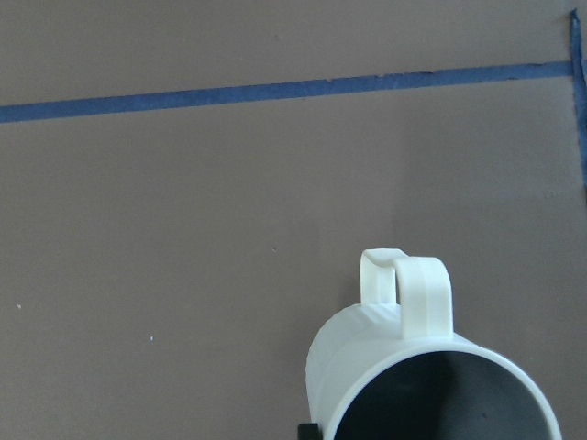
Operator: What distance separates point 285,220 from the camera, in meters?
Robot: Approx. 0.257 meters
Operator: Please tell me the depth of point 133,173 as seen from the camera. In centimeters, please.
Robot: Approx. 25.0 centimeters
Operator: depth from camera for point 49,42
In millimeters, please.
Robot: Approx. 245 millimeters
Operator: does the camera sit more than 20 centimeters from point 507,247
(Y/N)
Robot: Y
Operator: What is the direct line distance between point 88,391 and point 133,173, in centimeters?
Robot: Approx. 13.1 centimeters
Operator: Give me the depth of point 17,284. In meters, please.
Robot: Approx. 0.245 meters
